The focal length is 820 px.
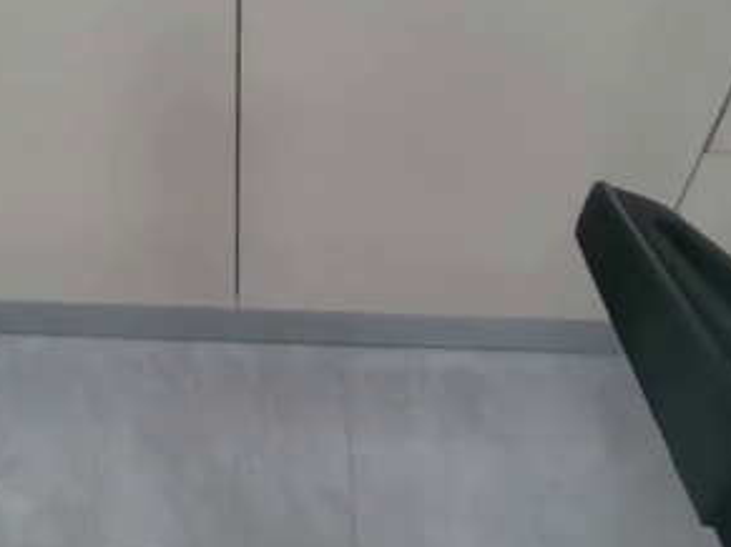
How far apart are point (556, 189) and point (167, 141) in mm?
368

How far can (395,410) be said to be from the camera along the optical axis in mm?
965

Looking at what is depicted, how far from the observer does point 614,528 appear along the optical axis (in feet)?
2.917

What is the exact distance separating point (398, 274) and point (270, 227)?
152 mm

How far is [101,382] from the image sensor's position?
0.941 metres

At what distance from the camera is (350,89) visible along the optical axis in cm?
69.8

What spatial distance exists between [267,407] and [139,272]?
22.8cm

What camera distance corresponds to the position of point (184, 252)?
821mm

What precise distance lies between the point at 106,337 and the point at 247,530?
31.2 cm

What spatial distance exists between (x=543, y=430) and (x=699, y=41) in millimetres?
457

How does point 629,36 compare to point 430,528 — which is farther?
point 430,528

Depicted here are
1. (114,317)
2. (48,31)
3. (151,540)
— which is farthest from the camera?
(114,317)

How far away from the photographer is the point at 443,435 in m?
0.947

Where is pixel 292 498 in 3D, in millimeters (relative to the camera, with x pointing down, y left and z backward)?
(237, 80, -865)

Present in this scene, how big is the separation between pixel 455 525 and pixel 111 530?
1.160 ft

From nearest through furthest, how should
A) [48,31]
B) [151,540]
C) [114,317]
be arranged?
[48,31]
[151,540]
[114,317]

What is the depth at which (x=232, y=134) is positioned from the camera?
2.359 ft

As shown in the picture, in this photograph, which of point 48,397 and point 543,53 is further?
point 48,397

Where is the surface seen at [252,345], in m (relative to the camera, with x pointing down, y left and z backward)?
(0.088, 0.144, -1.007)

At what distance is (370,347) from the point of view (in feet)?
3.368

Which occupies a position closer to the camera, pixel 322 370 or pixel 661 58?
pixel 661 58

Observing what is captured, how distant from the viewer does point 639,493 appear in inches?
36.30

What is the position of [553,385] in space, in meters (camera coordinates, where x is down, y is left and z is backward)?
(0.130, -0.215, -1.015)
